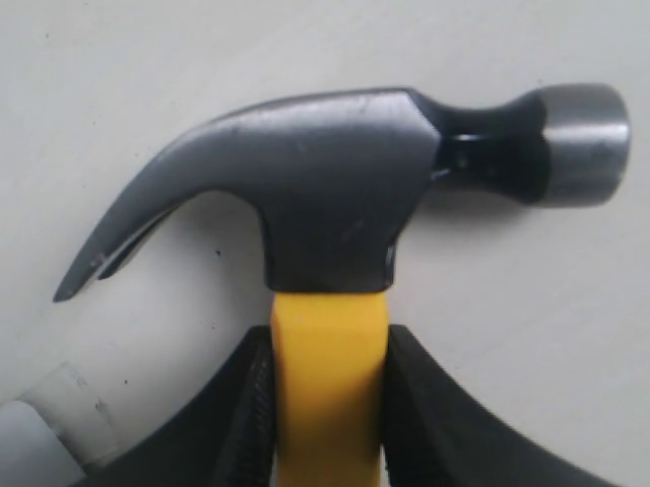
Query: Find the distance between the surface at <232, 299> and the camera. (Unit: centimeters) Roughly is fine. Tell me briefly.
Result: Approximately 13 cm.
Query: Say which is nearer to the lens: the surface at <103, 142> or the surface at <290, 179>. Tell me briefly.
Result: Pretty sure it's the surface at <290, 179>.
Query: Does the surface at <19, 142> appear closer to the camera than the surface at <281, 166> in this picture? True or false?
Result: false
